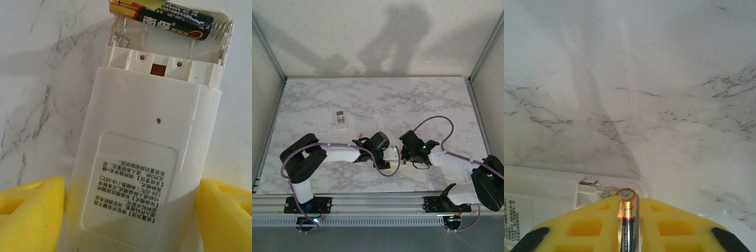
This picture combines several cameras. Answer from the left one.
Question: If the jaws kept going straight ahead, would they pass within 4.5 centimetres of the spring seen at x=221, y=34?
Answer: No.

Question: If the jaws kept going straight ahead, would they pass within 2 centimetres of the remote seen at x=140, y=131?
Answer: No.

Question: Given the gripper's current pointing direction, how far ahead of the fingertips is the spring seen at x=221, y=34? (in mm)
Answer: 29 millimetres.

